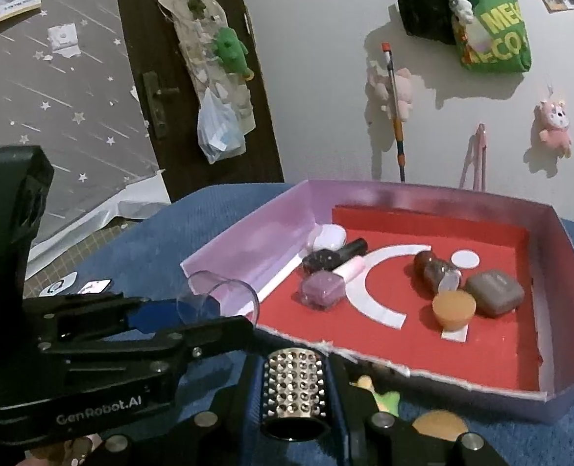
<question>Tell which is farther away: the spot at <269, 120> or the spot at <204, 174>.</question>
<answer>Probably the spot at <269, 120>.</answer>
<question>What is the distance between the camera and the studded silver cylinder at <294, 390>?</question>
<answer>Maybe 9.1 centimetres.</answer>
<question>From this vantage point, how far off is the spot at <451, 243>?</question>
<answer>Its depth is about 31.3 centimetres.</answer>
